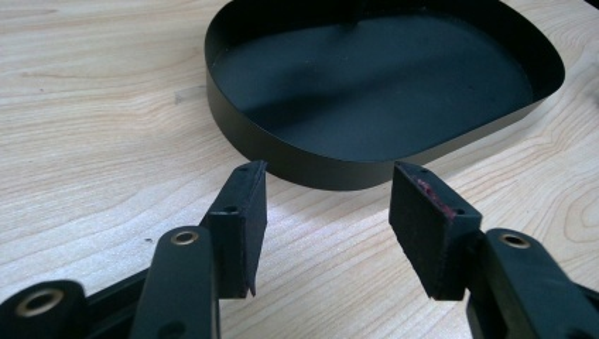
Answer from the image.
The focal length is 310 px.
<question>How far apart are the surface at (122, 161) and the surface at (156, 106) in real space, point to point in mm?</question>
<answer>40</answer>
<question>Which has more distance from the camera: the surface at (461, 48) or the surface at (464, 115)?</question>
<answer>surface at (461, 48)</answer>
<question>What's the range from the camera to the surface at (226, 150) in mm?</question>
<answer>171</answer>
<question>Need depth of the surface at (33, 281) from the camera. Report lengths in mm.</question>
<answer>119</answer>
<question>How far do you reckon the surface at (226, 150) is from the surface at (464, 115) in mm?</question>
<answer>178</answer>
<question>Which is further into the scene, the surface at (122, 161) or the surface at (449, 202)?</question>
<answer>surface at (122, 161)</answer>
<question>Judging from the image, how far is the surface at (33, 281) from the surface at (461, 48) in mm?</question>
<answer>341</answer>
